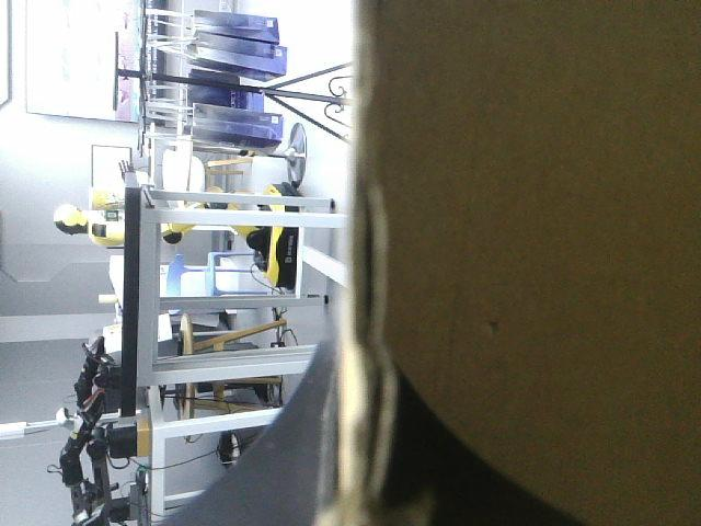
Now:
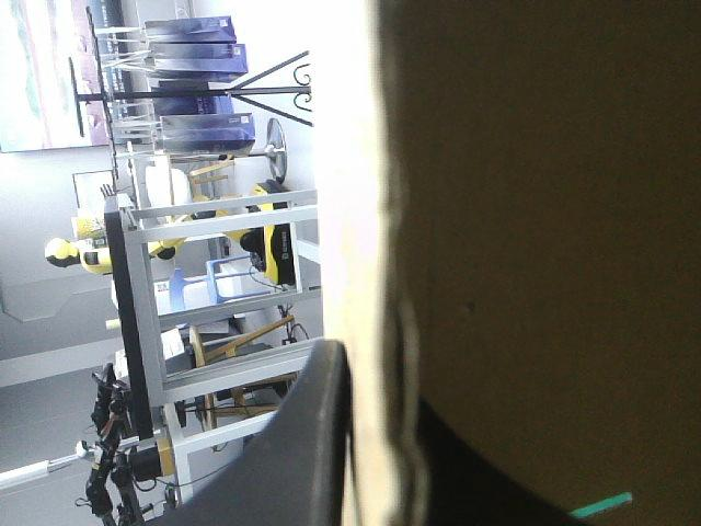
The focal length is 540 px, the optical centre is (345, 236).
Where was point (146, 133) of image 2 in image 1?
[172, 116]
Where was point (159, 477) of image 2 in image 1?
[133, 457]
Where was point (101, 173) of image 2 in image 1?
[120, 149]
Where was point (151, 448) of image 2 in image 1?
[130, 427]
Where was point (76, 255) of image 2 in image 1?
[84, 225]
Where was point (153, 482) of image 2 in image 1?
[127, 461]
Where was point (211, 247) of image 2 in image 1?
[215, 239]
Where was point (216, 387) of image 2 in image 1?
[202, 377]
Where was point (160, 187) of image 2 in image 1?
[177, 172]
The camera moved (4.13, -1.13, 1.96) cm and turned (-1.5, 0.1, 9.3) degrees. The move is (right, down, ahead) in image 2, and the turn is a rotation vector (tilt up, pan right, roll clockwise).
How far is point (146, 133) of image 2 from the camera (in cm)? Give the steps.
Same point in image 1: (172, 116)
Lens distortion: small
Without the rotation = (172, 116) rotated by (1.5, -0.1, -9.3) degrees = (152, 131)
Disparity in x = 152 - 146 = 6 px, too small to triangulate
Depth: about 267.7 cm
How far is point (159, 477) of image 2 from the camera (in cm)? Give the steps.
Same point in image 1: (133, 457)
Lens distortion: small
Without the rotation = (133, 457) rotated by (1.5, -0.1, -9.3) degrees = (171, 472)
Disparity in x = 171 - 159 = 12 px
Pixels from centre = 171 - 345 = -174 px
Depth = (focal length * move right - pixels from centre * move ahead) / disparity = (540 * 4.13 - (-174) * 1.96) / 12 = (2230.2 - (-341.04)) / 12 = 2571.24 / 12 = 214.3 cm
